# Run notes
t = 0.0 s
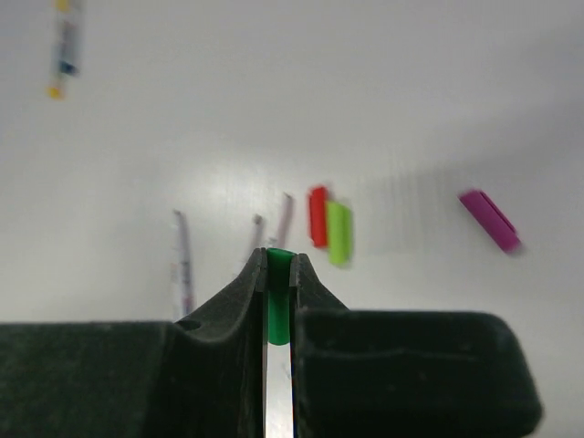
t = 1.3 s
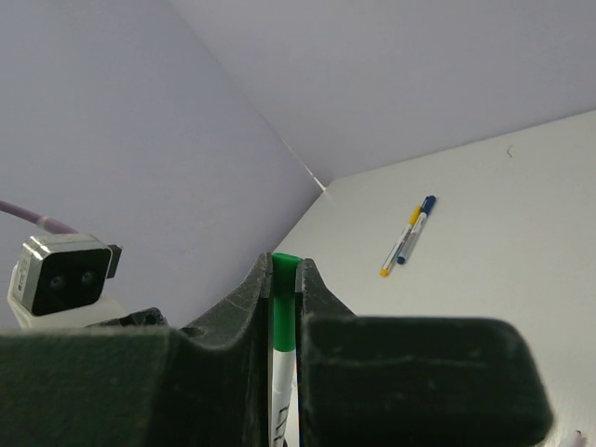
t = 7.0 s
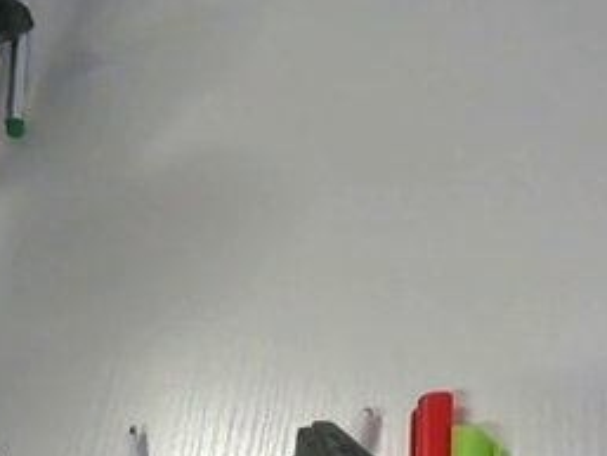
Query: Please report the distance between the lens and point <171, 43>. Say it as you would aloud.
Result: forty-eight centimetres
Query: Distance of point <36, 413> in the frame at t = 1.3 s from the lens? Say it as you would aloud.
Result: three centimetres
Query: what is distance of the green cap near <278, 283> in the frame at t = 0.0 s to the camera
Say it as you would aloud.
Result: fourteen centimetres
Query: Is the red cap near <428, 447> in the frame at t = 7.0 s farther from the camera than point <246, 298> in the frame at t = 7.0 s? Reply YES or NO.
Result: NO
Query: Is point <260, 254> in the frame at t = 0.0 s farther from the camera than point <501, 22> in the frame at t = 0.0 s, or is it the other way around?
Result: point <501, 22> in the frame at t = 0.0 s
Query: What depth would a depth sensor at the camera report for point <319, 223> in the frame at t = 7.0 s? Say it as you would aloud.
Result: thirty-eight centimetres
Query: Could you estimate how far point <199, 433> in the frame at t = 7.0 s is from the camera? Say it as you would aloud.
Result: thirty-four centimetres
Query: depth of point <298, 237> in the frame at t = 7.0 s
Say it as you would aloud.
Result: thirty-eight centimetres
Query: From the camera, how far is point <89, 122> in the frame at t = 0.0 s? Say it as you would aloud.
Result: thirty-five centimetres
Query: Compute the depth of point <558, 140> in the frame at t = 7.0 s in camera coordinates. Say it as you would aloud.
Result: thirty-five centimetres
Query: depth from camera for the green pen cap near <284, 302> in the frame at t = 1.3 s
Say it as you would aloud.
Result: fourteen centimetres
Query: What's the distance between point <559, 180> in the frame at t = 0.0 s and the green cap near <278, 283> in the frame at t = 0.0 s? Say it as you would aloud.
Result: eighteen centimetres
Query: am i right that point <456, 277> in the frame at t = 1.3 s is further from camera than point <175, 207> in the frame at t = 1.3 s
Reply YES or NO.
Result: NO
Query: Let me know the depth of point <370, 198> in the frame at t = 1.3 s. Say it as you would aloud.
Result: seventy-four centimetres
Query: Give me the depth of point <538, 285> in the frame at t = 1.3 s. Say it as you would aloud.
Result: thirty-five centimetres
